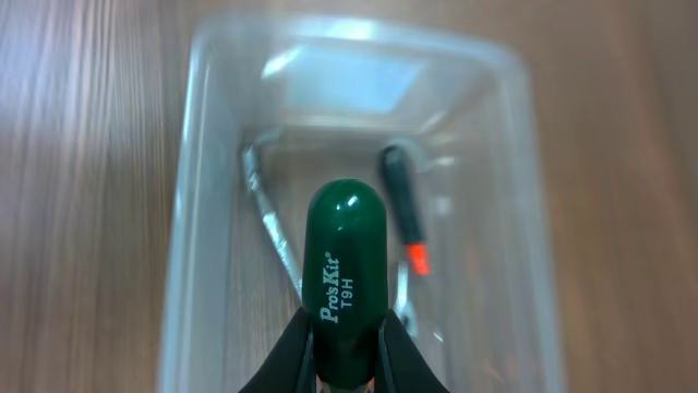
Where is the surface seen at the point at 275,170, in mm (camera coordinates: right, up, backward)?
(-54, 19, -273)

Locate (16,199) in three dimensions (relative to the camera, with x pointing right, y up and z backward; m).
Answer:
(-0.221, -0.003, -0.235)

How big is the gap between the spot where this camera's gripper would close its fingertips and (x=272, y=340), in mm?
174

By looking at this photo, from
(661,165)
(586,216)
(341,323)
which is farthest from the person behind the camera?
(661,165)

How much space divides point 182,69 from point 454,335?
296mm

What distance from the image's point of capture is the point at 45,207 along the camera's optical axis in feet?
0.779

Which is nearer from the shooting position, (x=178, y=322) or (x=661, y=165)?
(x=178, y=322)

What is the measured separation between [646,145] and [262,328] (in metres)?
0.401

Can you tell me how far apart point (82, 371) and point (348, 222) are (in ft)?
0.805

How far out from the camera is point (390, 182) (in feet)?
0.904

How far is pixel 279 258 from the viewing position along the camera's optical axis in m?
0.260

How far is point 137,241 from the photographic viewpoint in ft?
0.800

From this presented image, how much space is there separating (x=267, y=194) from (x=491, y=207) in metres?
0.187

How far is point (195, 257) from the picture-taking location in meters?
0.248

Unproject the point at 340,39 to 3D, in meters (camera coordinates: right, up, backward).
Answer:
(-0.003, 0.093, -0.211)

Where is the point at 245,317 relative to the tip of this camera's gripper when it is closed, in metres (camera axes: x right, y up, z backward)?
(-0.070, -0.050, -0.152)

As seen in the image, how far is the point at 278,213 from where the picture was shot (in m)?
0.267

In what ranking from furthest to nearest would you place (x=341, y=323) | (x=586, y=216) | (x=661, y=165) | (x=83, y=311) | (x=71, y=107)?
(x=661, y=165) → (x=586, y=216) → (x=71, y=107) → (x=83, y=311) → (x=341, y=323)

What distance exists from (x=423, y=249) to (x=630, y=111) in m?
0.277

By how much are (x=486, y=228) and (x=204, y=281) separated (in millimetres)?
226

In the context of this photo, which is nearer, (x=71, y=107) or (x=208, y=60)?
(x=208, y=60)

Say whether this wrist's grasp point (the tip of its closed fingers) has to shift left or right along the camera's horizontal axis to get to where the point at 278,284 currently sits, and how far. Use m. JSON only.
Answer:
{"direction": "left", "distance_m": 0.048}

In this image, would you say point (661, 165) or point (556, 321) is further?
point (661, 165)

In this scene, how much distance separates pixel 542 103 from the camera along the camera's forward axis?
0.337m

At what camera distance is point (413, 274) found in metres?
0.276

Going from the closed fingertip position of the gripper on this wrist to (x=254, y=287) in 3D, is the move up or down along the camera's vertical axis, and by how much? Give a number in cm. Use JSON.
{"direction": "down", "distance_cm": 3.1}

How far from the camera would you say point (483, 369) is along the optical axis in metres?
0.271
